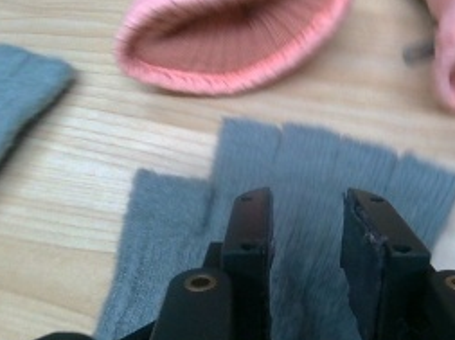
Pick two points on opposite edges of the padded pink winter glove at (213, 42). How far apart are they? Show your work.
Real size ≈ 8.2 cm
Edges: (117, 42), (322, 42)
Size in pixels = 322 - 117 = 205 px
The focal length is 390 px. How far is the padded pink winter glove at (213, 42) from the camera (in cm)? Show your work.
Distance = focal length * real size / size in pixels = 390 * 8.2 / 205 = 15.6 cm
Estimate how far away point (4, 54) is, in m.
0.18
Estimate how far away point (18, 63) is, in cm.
17.9
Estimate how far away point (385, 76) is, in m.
0.18
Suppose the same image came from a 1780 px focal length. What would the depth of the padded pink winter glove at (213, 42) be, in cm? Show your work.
Distance = focal length * real size / size in pixels = 1780 * 8.2 / 205 = 71.2 cm
